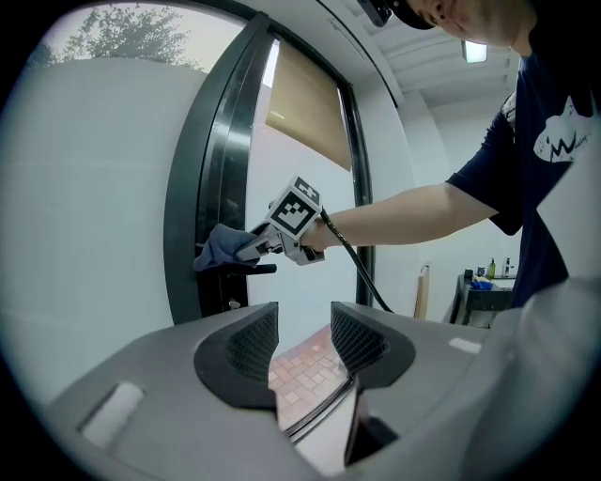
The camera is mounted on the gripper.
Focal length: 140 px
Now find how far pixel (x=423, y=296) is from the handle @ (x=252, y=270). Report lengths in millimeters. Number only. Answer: 957
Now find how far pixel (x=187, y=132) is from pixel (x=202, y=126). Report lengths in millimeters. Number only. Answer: 41
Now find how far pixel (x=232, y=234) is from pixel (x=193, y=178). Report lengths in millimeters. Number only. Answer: 146
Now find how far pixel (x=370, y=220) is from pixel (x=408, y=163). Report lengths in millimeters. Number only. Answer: 831
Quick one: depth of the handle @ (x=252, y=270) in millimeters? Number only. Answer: 320
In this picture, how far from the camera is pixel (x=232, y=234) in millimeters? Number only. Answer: 268
